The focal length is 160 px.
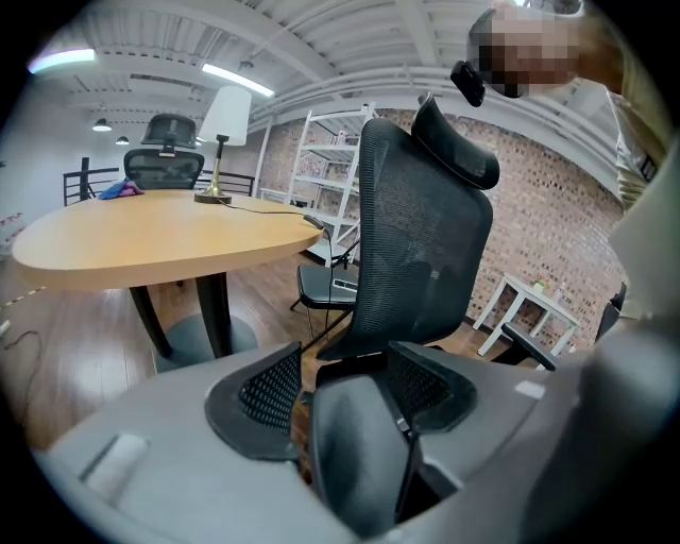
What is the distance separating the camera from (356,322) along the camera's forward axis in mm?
299

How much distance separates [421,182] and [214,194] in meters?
0.59

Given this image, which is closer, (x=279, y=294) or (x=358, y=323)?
(x=358, y=323)

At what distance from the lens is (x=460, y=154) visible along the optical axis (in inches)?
11.85

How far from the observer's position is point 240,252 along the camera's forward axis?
176 millimetres

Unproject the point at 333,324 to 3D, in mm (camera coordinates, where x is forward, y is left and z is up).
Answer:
(753, 42, -280)

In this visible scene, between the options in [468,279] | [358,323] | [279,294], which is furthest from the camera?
[279,294]

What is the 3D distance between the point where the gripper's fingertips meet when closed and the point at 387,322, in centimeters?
24.2

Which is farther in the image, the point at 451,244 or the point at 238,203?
the point at 238,203

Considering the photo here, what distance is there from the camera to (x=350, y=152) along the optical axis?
1.61m

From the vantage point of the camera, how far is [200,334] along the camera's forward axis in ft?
2.24

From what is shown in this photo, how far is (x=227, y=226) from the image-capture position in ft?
0.81

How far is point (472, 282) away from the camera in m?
0.44

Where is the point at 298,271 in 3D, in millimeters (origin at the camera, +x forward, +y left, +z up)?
(904, 252, -25)

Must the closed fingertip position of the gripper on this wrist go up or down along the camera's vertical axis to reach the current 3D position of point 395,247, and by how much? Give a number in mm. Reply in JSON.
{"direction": "up", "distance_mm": 92}

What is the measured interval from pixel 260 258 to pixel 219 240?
0.06 meters

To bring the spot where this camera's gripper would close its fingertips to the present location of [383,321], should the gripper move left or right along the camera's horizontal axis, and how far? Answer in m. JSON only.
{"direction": "right", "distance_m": 0.078}

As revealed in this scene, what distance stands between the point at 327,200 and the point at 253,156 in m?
2.89

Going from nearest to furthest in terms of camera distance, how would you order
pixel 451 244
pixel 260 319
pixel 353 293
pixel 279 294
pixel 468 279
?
pixel 451 244 < pixel 468 279 < pixel 353 293 < pixel 260 319 < pixel 279 294

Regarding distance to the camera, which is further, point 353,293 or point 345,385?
point 353,293

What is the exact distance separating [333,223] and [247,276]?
1.06 metres

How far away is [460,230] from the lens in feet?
1.22

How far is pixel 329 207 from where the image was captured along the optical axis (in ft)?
8.15

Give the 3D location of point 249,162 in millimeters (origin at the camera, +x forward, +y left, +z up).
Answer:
(3485, 2482, 2826)

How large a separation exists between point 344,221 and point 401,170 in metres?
1.74

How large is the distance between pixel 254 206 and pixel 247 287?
0.91 meters

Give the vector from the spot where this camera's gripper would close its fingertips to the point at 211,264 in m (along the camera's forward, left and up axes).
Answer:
(0.039, 0.152, 0.057)
